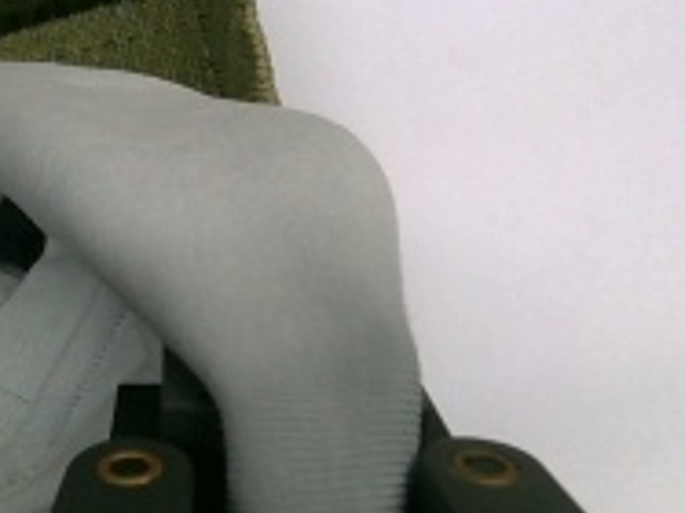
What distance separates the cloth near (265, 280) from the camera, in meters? 0.084
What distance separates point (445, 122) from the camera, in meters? 0.438
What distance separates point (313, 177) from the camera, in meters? 0.090
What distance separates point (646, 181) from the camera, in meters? 0.458
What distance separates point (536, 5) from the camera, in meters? 0.458
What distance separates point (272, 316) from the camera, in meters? 0.083
